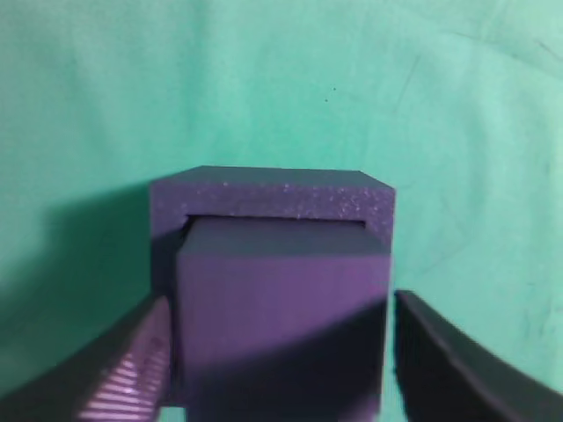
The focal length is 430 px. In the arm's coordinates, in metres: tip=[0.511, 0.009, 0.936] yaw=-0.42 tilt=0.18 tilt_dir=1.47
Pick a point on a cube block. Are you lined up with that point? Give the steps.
Cube block: pixel (281, 291)
Spot straight below the gripper: (279, 285)
Gap right in the image ≈ 0.001 m
Gap up in the image ≈ 0.007 m
Image right, in the arm's axes = (cos(yaw), sin(yaw)) = (cos(-0.42), sin(-0.42)) = (0.913, -0.408)
Image up, in the arm's axes = (-sin(yaw), cos(yaw)) = (0.408, 0.913)
Move = gap right × image right + gap up × image up = 0.001 × (0.913, -0.408) + 0.007 × (0.408, 0.913) = (0.004, 0.006) m
Target = tip + move = (0.511, 0.009) + (0.004, 0.006) = (0.515, 0.015) m
Length of the move = √(0.004² + 0.006²) = 0.007 m
Lined up (within 0.02 m)? 0.007 < 0.02, so yes
